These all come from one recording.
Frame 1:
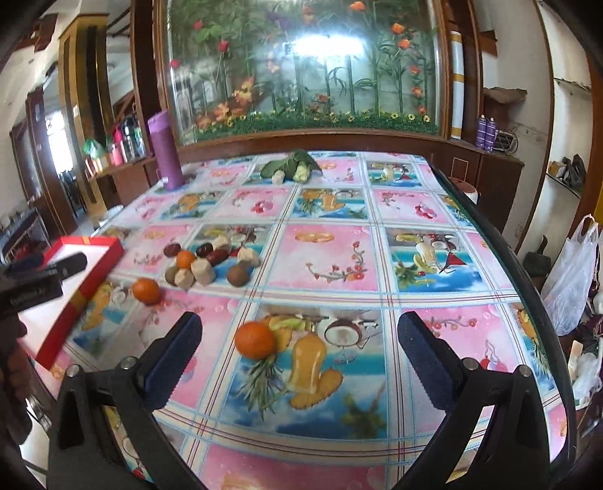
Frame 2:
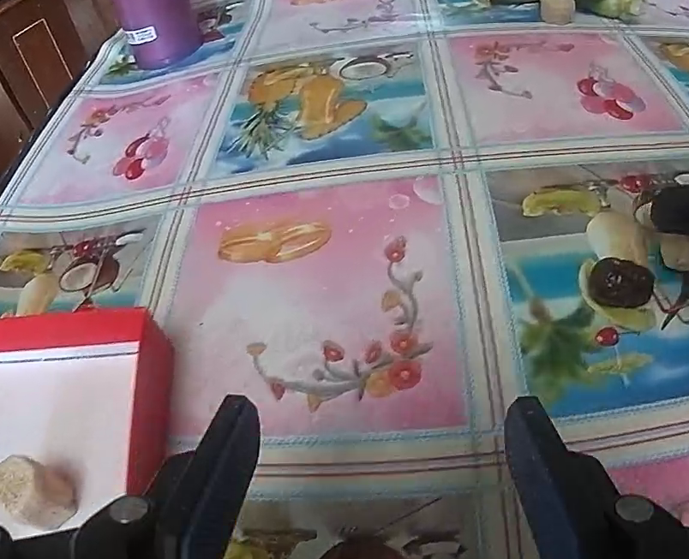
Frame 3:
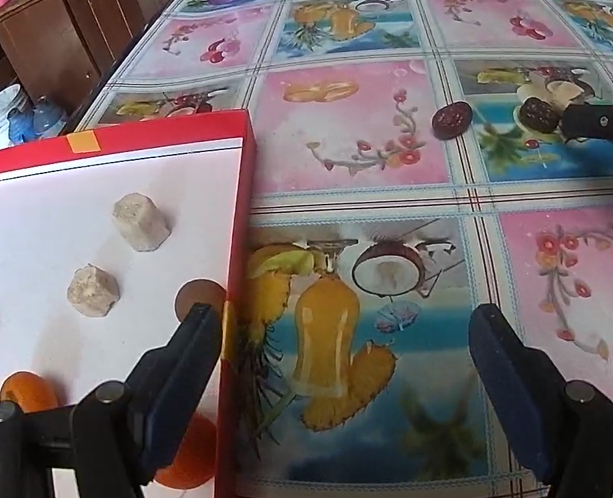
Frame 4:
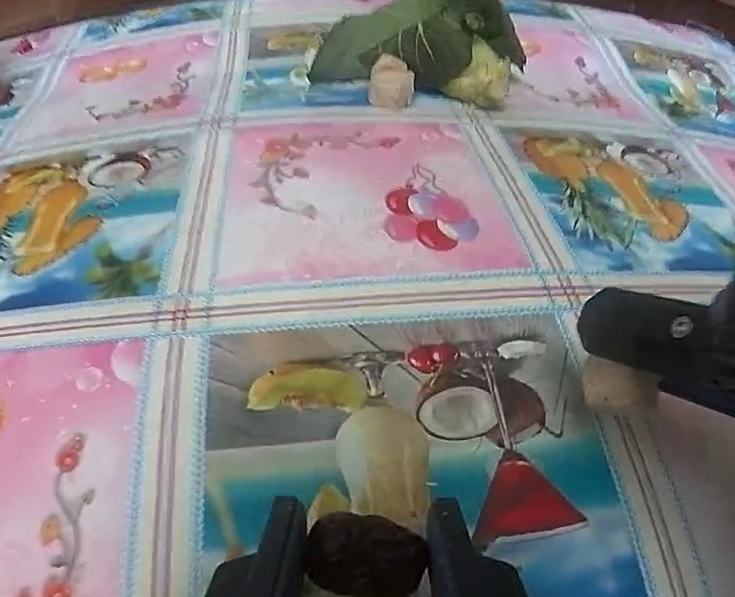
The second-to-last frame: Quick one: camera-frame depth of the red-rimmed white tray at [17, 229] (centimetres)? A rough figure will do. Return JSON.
{"value_cm": 24}
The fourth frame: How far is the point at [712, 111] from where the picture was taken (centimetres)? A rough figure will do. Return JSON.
{"value_cm": 37}
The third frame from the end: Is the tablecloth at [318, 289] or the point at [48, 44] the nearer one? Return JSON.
{"value": "tablecloth at [318, 289]"}
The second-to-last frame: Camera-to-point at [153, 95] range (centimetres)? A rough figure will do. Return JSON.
{"value_cm": 32}
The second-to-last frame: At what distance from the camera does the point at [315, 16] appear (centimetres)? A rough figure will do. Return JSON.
{"value_cm": 36}
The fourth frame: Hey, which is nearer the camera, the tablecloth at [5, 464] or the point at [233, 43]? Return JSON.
{"value": "tablecloth at [5, 464]"}
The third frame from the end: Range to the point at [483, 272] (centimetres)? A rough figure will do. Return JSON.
{"value_cm": 21}
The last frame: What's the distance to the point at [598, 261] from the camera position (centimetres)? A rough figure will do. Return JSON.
{"value_cm": 23}
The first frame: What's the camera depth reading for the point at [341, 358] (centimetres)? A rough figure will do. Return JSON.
{"value_cm": 18}
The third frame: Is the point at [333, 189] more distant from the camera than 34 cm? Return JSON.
{"value": false}
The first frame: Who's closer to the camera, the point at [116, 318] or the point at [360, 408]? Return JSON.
{"value": "point at [360, 408]"}
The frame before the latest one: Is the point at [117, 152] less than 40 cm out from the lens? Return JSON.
{"value": true}
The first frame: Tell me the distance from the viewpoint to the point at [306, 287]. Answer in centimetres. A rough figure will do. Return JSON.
{"value_cm": 25}
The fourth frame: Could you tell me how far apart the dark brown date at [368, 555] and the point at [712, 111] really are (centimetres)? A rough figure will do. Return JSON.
{"value_cm": 43}
